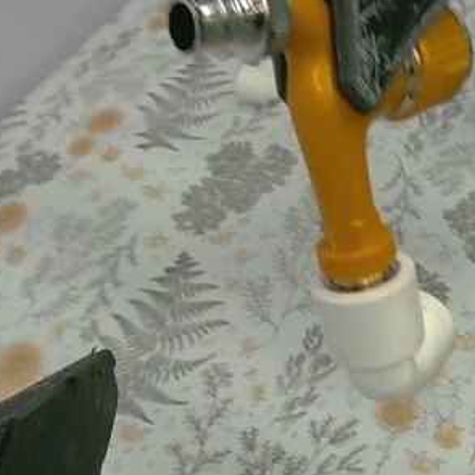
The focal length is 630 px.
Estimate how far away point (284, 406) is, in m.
0.450
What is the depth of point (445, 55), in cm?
20.2
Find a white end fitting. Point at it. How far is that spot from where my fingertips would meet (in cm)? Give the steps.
Where the fingertips would meet: at (298, 368), depth ≈ 14.9 cm
White end fitting: at (388, 332), depth ≈ 21.4 cm
Forward = object depth − fingertip depth = 21.4 − 14.9 = 6.5 cm
Right of the fingertips ≈ 3.0 cm
Down from the fingertips ≈ -0.4 cm
Straight-line distance = √(forward² + right² + down²) = √(6.5² + 3.0² + (-0.4)²) = 7.2 cm
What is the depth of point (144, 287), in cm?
52.9
